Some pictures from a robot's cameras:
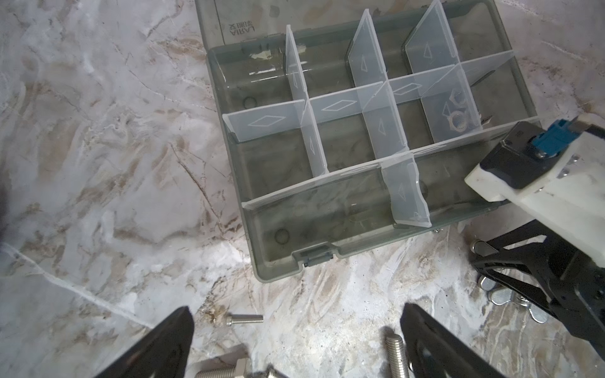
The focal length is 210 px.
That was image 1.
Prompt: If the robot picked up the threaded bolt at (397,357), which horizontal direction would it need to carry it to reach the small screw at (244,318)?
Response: left

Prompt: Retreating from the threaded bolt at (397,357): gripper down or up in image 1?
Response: up

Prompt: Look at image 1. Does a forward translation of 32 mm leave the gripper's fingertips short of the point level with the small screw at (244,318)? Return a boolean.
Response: true

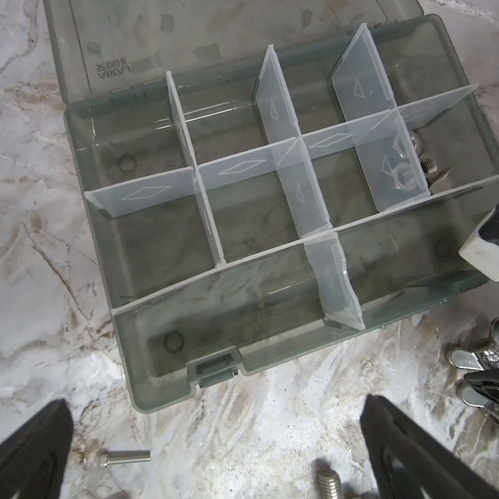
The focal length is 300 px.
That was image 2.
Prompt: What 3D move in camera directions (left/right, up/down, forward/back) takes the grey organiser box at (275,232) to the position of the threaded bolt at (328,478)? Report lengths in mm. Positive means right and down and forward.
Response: [32, 167, -35]

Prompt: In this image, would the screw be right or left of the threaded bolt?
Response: left

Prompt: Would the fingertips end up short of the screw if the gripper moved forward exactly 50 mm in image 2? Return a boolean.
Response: true

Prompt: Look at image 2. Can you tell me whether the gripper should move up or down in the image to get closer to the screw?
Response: down

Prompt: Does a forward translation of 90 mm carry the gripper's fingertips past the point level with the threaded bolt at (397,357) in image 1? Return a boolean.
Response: true

